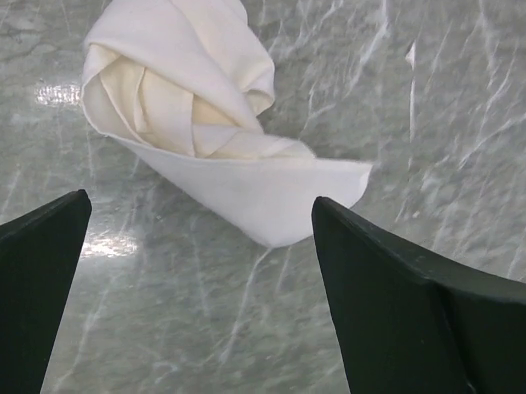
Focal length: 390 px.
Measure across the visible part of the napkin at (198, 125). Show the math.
Real size ≈ 13.2 cm
Opposite edges: (149, 164), (273, 66)
Size in the image = √((273 - 149)² + (164 - 66)²) = 158 px
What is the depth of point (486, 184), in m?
0.415
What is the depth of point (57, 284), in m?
0.122
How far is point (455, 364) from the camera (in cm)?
6.3
